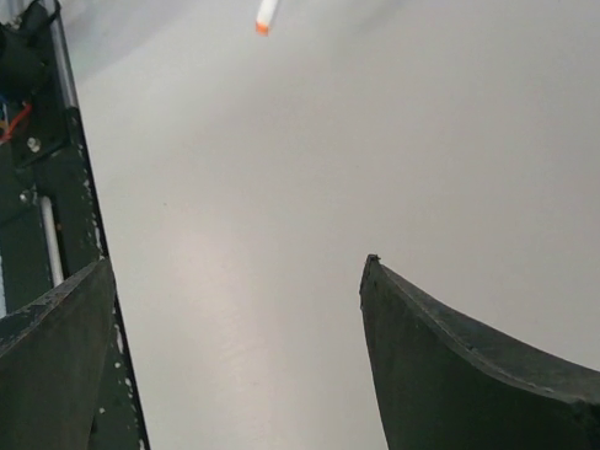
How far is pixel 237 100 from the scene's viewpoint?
46.2 centimetres

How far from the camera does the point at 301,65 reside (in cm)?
45.0

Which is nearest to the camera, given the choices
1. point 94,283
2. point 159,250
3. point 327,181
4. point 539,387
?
point 539,387

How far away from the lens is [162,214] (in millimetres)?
458

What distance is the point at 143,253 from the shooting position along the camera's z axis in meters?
0.454

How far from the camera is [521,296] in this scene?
13.95 inches

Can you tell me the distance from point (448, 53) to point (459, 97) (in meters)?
0.039

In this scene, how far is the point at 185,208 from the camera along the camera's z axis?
452mm

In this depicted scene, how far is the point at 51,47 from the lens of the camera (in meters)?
0.549

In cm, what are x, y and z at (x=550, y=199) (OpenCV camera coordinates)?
(16.2, -1.7, 36.4)

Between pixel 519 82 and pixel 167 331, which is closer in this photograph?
pixel 519 82

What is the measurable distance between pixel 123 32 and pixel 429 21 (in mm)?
307

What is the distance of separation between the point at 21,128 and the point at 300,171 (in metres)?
0.319

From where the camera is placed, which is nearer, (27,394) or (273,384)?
(27,394)

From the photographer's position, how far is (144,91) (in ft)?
1.639

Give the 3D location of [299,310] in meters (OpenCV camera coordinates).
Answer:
(-0.002, 0.063, 0.398)

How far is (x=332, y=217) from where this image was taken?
0.407 meters

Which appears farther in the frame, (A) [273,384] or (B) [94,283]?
(A) [273,384]

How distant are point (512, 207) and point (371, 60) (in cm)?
15.8

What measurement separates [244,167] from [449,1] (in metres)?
0.207

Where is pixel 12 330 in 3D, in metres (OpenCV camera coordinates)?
(-0.052, 0.019, 0.091)

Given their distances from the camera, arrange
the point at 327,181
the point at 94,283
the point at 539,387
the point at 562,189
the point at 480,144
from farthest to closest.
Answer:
the point at 327,181 > the point at 480,144 > the point at 562,189 > the point at 94,283 > the point at 539,387

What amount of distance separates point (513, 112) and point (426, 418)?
331 millimetres
